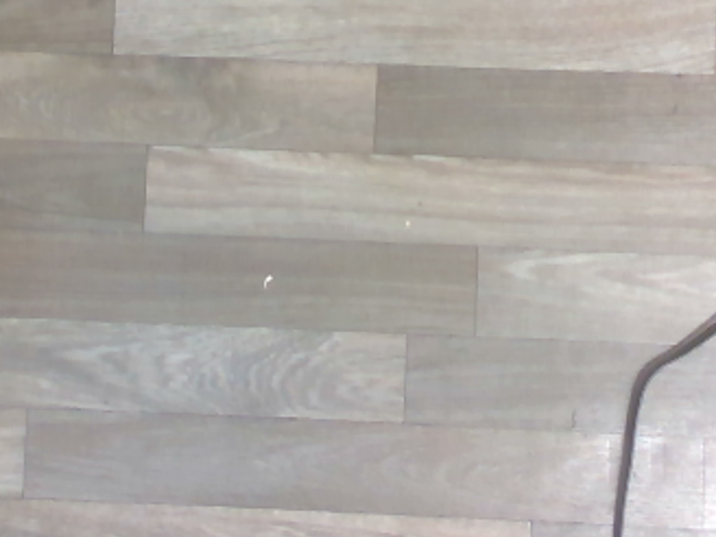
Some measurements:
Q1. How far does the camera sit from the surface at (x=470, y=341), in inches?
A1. 38.8 inches

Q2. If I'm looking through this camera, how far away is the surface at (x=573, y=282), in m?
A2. 0.984 meters

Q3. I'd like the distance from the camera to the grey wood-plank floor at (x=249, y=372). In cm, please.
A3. 98.6 centimeters

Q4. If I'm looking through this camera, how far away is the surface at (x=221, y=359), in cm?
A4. 98.6 centimeters

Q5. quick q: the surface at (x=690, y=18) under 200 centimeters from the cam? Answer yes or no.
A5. yes

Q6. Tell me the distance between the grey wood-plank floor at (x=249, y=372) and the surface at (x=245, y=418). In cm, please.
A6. 3.4 centimeters

